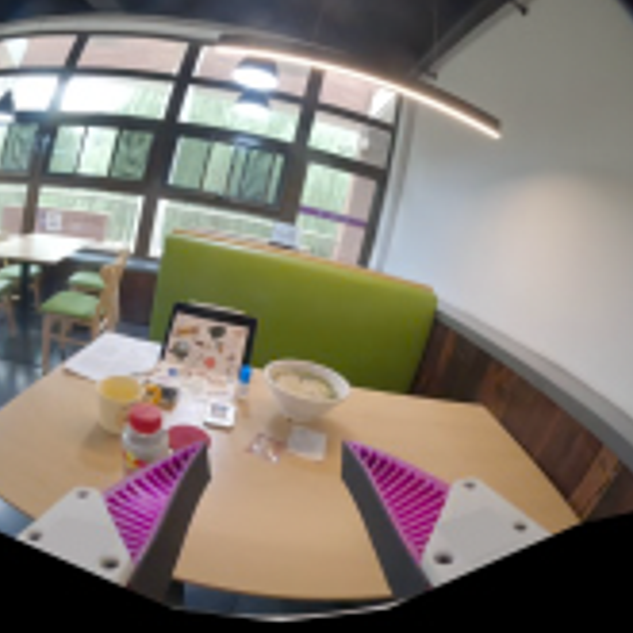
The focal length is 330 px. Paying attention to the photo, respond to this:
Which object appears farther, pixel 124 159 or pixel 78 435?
pixel 124 159

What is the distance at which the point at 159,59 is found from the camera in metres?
2.32

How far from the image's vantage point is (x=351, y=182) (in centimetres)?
322.0

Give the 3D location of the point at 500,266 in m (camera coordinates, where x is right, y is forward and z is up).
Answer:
(0.947, 1.512, 0.250)

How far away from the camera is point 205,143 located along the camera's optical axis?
2.79 meters

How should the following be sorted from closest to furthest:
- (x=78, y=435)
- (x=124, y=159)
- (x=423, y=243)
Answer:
(x=78, y=435) < (x=423, y=243) < (x=124, y=159)

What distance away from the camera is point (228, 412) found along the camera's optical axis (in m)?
0.69

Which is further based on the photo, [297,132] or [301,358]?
[297,132]

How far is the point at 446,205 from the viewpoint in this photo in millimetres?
2108

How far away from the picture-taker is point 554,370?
3.019 ft

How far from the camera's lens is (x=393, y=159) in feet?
9.90

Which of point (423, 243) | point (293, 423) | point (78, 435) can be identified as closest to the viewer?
point (78, 435)

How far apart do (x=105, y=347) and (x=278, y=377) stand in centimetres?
49.7

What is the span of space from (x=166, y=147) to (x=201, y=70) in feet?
2.96

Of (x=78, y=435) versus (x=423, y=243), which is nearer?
(x=78, y=435)

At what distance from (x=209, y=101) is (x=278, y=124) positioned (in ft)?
2.41

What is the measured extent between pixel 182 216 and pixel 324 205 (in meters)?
1.41

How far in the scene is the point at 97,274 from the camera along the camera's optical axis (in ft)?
8.22

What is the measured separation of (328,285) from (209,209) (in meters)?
2.09

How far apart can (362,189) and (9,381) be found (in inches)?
138.30

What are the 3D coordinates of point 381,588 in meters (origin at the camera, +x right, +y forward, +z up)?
(0.102, 0.335, -0.371)

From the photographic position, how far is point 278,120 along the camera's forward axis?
2.88m

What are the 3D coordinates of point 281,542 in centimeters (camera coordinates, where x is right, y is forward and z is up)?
(-4.1, 39.6, -32.2)
